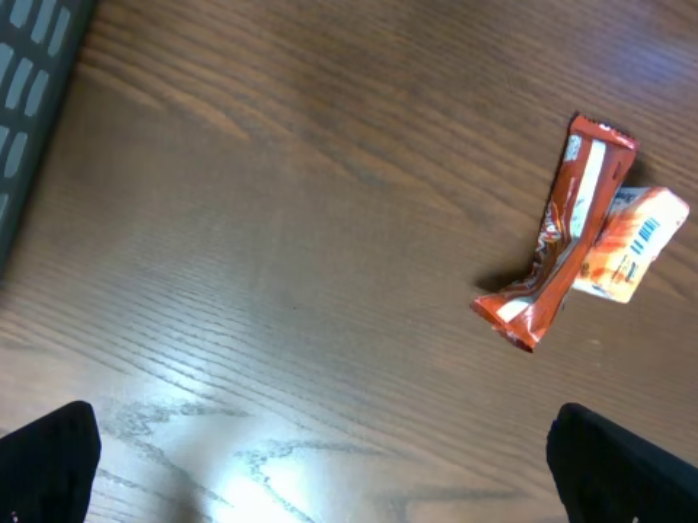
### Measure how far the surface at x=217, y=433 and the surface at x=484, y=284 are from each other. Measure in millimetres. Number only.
222

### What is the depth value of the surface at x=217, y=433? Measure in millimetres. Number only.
334

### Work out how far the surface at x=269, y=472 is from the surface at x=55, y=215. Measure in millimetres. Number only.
236

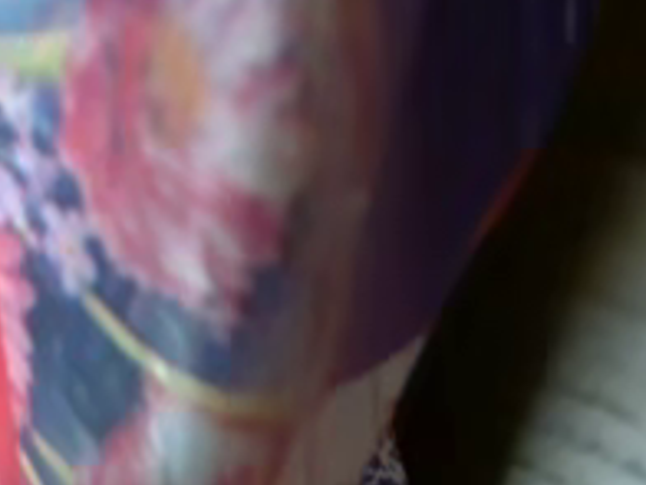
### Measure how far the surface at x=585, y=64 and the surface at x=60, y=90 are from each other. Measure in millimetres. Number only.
56

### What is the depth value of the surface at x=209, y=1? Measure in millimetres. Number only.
56

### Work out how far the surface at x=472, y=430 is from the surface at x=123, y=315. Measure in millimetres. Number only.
70

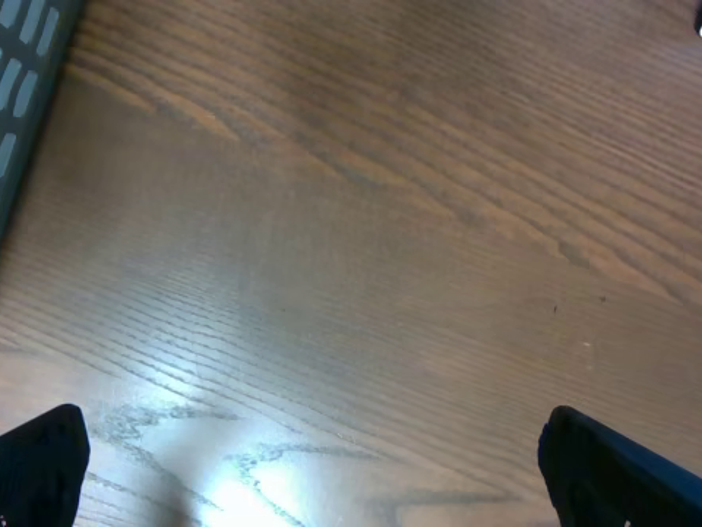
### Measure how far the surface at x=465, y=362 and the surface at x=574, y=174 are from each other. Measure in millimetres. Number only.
158

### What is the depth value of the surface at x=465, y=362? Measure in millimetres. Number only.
358

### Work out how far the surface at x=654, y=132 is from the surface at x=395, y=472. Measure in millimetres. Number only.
315

